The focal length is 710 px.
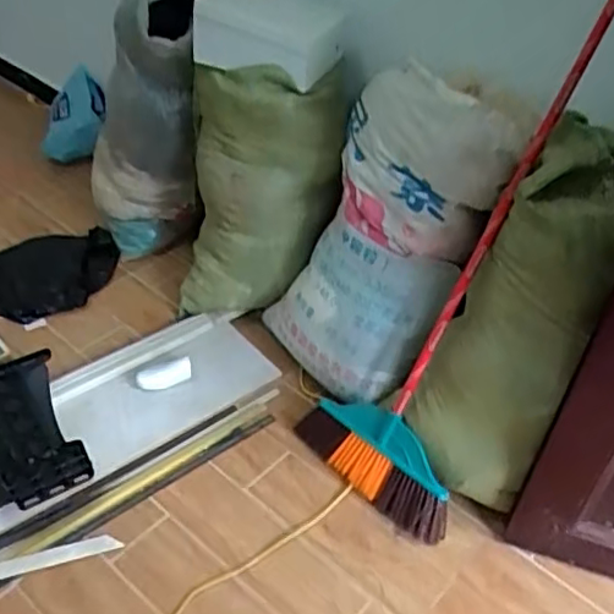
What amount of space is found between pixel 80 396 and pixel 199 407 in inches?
11.03

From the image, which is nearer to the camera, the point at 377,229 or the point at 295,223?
the point at 377,229

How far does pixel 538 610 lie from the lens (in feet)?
4.702

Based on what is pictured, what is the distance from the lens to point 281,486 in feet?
5.128

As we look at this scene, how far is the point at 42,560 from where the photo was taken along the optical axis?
1.351 metres

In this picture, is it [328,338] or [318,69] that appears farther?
[318,69]

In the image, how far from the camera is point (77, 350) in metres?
1.746

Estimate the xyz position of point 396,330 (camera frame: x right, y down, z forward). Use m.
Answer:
(0.204, 0.054, 1.620)

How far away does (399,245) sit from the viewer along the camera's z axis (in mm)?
1585

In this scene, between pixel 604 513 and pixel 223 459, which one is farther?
pixel 223 459

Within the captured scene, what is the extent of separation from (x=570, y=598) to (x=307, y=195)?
106.5 cm

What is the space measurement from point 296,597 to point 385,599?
0.586 feet

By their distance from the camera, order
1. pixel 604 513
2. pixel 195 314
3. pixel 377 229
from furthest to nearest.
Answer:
pixel 195 314, pixel 377 229, pixel 604 513

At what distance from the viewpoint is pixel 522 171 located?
144.0 centimetres

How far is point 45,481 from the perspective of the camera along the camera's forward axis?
1.377 meters

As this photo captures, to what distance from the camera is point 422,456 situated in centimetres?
151.4

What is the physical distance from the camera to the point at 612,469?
4.385ft

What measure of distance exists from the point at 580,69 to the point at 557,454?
75.3cm

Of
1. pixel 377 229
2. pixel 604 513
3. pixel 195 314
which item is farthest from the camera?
pixel 195 314

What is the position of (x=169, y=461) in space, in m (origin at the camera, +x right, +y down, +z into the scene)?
(-0.300, 0.336, 1.540)

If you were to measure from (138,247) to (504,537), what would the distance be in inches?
48.73

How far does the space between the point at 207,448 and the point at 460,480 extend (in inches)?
22.00

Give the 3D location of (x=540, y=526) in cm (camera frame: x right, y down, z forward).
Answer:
(47.5, 44.8, 147.5)
